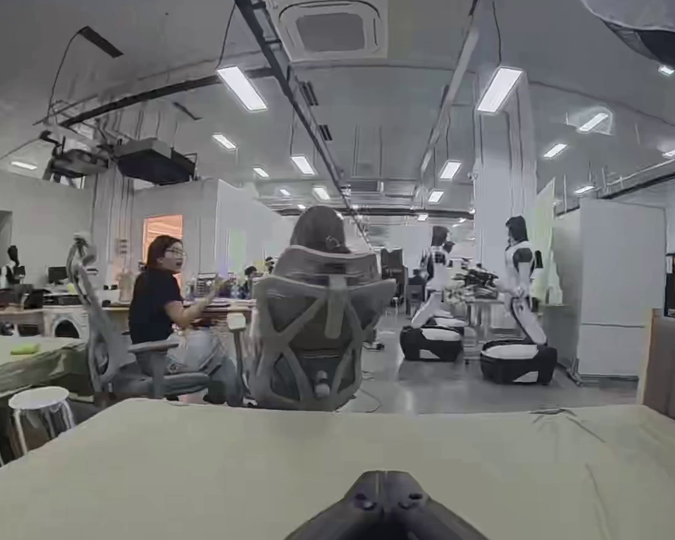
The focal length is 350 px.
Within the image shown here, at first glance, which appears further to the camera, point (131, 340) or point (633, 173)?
point (633, 173)

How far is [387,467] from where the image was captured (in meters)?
0.708

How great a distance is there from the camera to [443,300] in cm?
395.6

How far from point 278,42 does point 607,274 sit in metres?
4.293

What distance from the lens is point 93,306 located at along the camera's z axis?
134.6 centimetres

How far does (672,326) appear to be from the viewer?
81.1cm

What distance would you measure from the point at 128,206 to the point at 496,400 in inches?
314.89

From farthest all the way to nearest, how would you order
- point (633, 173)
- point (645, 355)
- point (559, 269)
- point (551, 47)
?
point (633, 173) → point (551, 47) → point (559, 269) → point (645, 355)

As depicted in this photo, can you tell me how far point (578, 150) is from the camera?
651.8cm

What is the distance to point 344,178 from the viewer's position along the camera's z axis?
28.347 feet

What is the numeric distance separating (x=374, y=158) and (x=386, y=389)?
22.808 feet

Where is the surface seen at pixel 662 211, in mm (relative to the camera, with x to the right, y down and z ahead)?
(3119, -740, 2416)

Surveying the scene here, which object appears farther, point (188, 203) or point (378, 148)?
point (378, 148)

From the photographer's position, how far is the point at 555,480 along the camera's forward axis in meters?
0.565

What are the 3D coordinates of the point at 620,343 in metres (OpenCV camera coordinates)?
(2.667, 0.607, 2.521)

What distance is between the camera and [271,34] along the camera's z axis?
3.633 meters

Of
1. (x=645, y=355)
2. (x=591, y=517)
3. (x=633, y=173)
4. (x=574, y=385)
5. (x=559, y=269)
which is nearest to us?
(x=591, y=517)

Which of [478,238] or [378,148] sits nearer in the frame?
[478,238]

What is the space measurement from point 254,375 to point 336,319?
18.90 inches

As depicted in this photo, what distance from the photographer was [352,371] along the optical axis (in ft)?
4.623

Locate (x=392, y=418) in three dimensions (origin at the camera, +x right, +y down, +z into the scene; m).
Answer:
(0.164, 0.459, 1.004)

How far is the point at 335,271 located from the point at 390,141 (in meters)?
7.771

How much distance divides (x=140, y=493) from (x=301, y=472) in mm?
366
